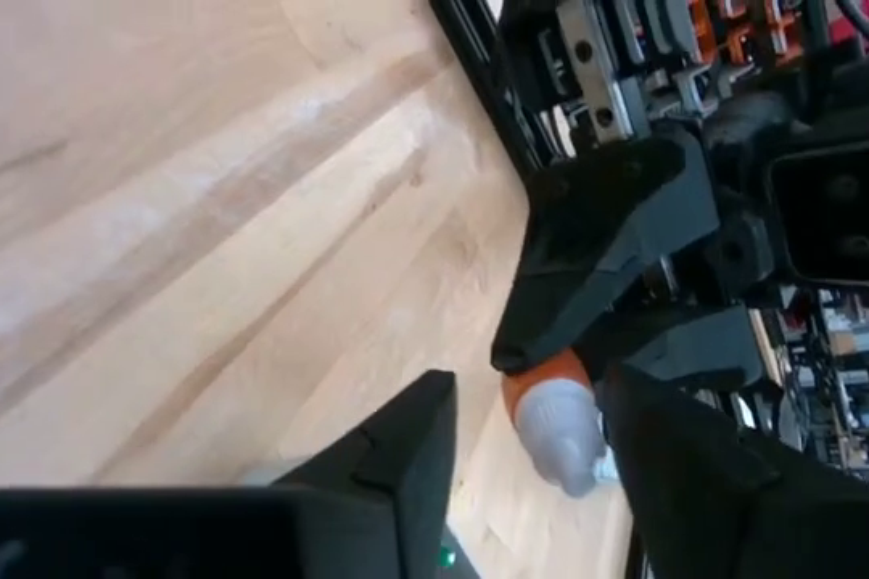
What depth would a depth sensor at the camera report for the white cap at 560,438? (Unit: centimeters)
11cm.

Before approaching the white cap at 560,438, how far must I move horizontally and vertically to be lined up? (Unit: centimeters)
Right by 1cm; down by 1cm.

